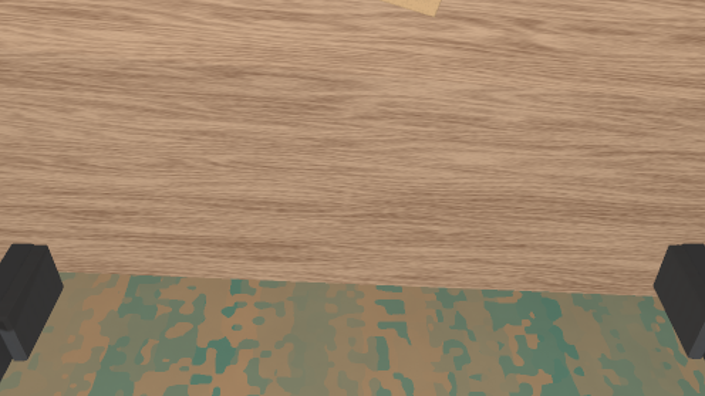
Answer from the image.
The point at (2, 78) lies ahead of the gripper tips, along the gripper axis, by 0.33 metres.
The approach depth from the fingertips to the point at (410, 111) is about 0.34 metres.
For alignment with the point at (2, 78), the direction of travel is left.
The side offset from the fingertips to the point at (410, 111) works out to 0.04 metres to the right.
